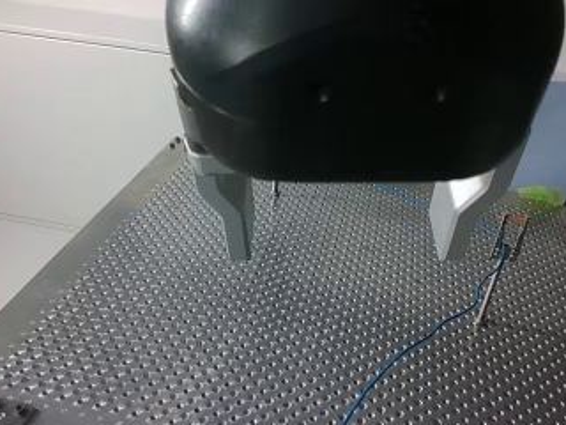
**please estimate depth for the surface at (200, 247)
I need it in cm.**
Looks like 80.6 cm.

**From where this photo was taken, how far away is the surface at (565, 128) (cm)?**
Roughly 122.6 cm from the viewpoint.

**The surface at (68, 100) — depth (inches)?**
66.1 in or so.

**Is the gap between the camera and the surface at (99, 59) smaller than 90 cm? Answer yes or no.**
No.

